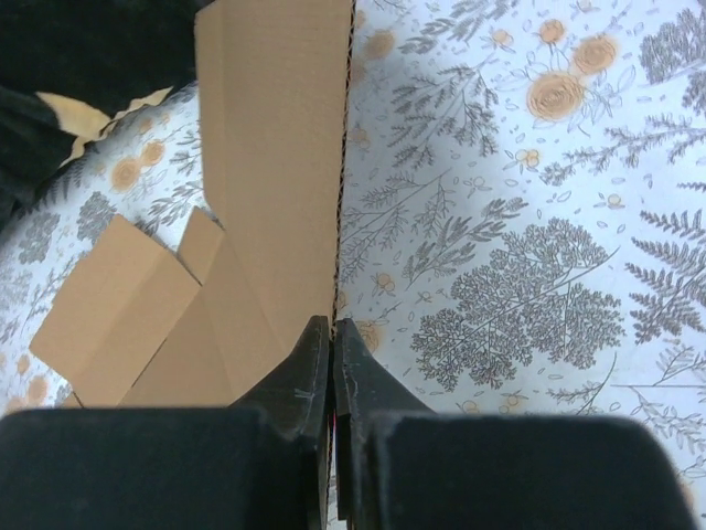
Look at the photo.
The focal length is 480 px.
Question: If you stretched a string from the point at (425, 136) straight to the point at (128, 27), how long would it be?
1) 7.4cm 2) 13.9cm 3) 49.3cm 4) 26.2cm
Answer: 4)

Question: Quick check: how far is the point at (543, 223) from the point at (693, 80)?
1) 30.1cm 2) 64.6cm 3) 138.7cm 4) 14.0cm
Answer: 4)

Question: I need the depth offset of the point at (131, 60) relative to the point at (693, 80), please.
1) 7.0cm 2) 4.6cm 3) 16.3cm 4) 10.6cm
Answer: 1)

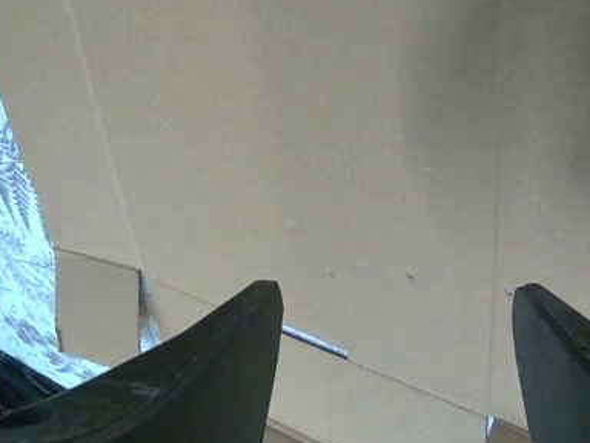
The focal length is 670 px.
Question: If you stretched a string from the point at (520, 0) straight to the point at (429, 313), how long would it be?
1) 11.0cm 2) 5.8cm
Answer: 1)

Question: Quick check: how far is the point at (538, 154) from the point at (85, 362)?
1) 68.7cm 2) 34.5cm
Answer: 2)

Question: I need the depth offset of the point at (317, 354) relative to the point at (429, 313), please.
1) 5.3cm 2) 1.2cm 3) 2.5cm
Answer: 1)

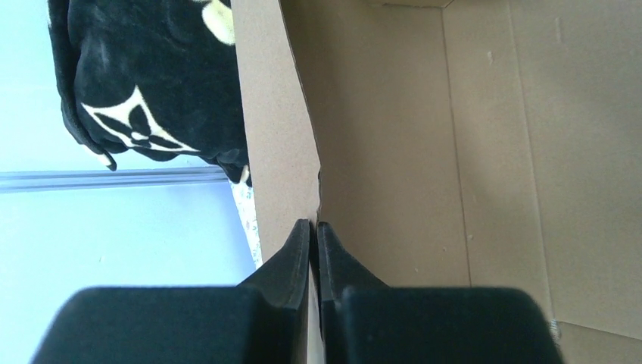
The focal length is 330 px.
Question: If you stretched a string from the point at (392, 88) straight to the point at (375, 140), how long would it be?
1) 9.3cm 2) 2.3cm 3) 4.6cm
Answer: 3)

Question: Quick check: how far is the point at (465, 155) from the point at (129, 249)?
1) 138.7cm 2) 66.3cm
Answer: 2)

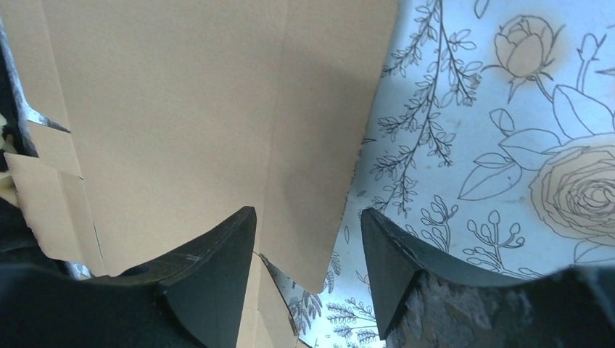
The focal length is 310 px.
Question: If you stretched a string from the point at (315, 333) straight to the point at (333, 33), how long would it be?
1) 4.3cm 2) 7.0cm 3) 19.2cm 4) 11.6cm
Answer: 3)

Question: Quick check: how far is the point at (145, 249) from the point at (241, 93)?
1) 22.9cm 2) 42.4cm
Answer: 1)

